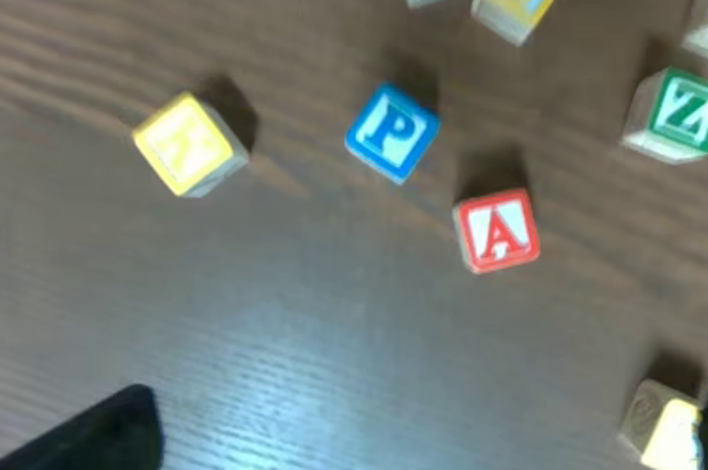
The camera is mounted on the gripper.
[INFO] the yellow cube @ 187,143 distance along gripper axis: 165 mm.
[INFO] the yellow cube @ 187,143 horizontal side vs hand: Left.
